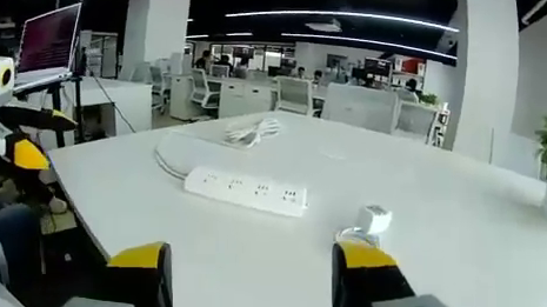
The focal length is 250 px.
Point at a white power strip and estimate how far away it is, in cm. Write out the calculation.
Position in the image: (244, 189)
Endpoints: (186, 178), (306, 204)
Apparent size = sqrt((306 - 186)^2 + (204 - 178)^2) = 123 px
Physical size: about 20.3 cm
Distance = focal length * physical size / apparent size = 250 * 20.3 / 123 = 41.3 cm
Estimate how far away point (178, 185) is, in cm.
43.1
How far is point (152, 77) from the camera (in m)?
4.425
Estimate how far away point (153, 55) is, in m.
4.426
